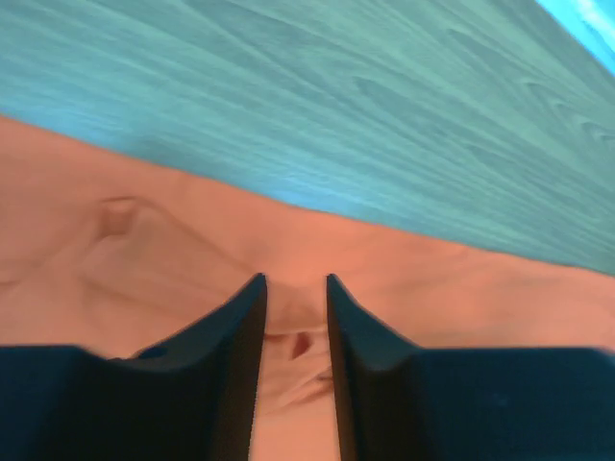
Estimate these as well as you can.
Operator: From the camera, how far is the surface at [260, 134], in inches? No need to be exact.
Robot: around 9 in
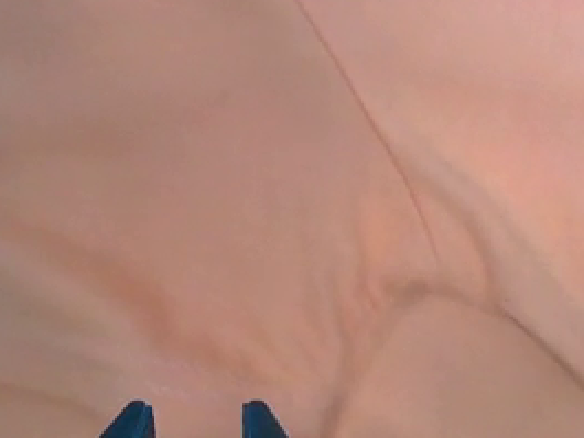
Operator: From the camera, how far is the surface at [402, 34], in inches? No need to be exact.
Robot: around 8 in
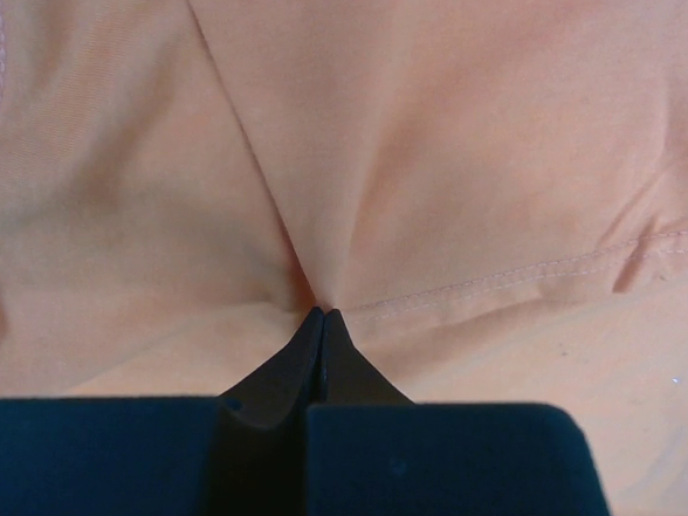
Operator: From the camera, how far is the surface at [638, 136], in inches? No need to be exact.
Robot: around 6 in
